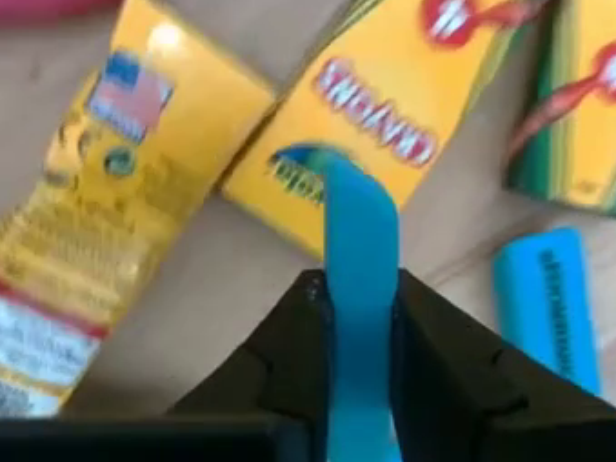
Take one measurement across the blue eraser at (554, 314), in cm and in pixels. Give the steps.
Real size ≈ 2.4 cm
Opposite edges: (501, 322), (589, 310)
Size in the image = √((589 - 501)² + (322 - 310)²) = 89 px
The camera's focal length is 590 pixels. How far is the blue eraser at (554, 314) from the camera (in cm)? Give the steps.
Distance from the camera = focal length × real size / size in the image = 590 × 2.4 / 89 = 15.9 cm
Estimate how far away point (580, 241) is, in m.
0.157
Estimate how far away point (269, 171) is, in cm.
13.6
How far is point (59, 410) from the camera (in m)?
0.136
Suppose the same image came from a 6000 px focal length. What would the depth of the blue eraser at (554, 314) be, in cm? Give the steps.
Distance from the camera = focal length × real size / size in the image = 6000 × 2.4 / 89 = 161.8 cm
